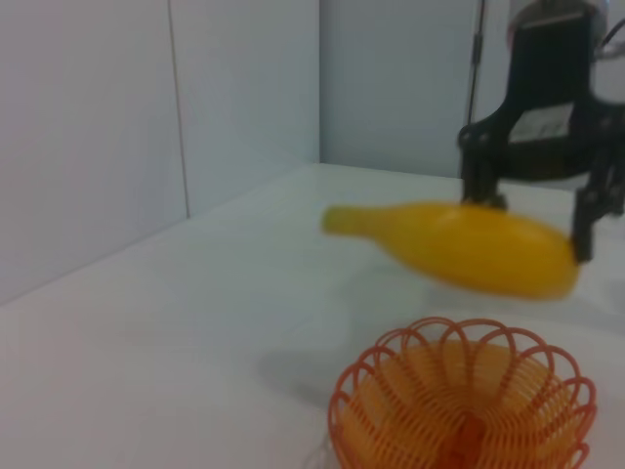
Can you measure the spot at pixel (272, 263) to the spot at pixel (418, 410) (mm)? Answer in a sentence.
The direct distance between the spot at pixel (272, 263) and the spot at pixel (418, 410) works out to 295 mm.
Please give distance of the spot at pixel (81, 379) from the spot at pixel (411, 35). Answer in mm. Answer in a sentence.
The segment joining the spot at pixel (81, 379) and the spot at pixel (411, 35) has a length of 736 mm.
Give an estimate of the distance between the spot at pixel (239, 345) and the spot at pixel (569, 325). Answer in mm. Answer in a sentence.
A string stretched from the spot at pixel (239, 345) to the spot at pixel (569, 325) would measure 270 mm.
Where along the depth axis is the spot at pixel (239, 345), counting from the camera (mm)? Use a full sentence.
The camera's distance to the spot at pixel (239, 345) comes out to 464 mm.
what depth is the spot at pixel (272, 263) at
Answer in mm. Answer in a sentence.
The scene depth at the spot at pixel (272, 263) is 619 mm.
Could you figure out which of the spot at pixel (81, 379) and the spot at pixel (569, 325) is farther away? Answer in a sentence.
Depth comparison of the spot at pixel (81, 379) and the spot at pixel (569, 325): the farther is the spot at pixel (569, 325).
Depth to the spot at pixel (499, 350), please. Answer in mm. Answer in a sentence.
Seen from the camera, the spot at pixel (499, 350) lies at a depth of 385 mm.
Which is nearer in depth, the spot at pixel (411, 35) or the spot at pixel (418, 410)? Answer in a sentence.
The spot at pixel (411, 35) and the spot at pixel (418, 410) differ in depth, and the closer of them is the spot at pixel (418, 410).
